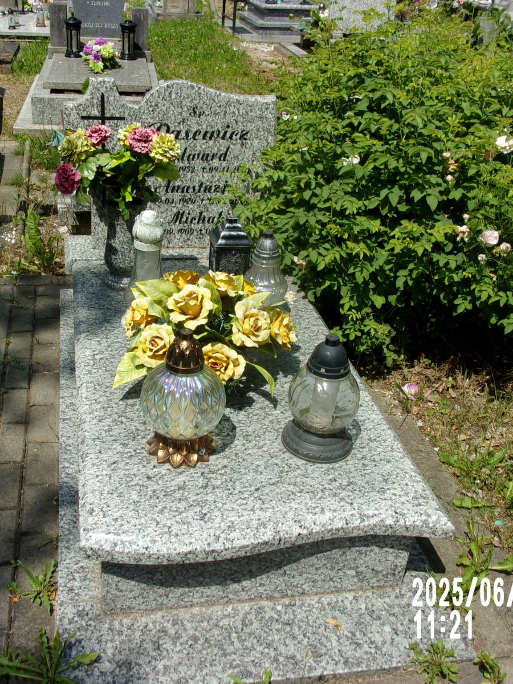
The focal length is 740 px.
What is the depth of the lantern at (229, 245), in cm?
257.8
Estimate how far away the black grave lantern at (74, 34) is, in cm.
663.4
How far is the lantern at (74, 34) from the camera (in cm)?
663.4
